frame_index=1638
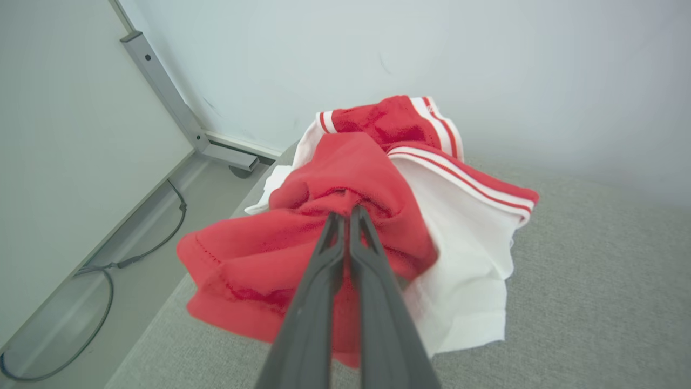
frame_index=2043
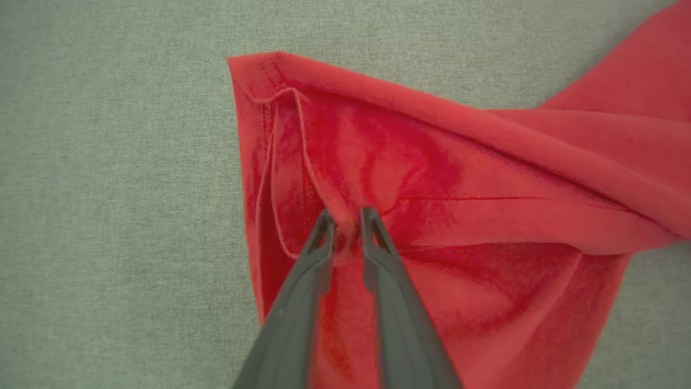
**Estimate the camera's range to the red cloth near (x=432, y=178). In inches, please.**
4.6 inches

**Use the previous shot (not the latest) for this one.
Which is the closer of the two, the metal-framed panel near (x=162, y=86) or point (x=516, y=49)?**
Point (x=516, y=49)

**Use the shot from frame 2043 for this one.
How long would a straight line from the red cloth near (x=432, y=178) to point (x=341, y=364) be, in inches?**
3.5 inches

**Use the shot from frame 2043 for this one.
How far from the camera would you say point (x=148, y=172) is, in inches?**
5.2 inches

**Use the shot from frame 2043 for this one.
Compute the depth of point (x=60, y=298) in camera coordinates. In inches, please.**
4.8 inches

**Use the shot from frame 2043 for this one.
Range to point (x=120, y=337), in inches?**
4.7 inches

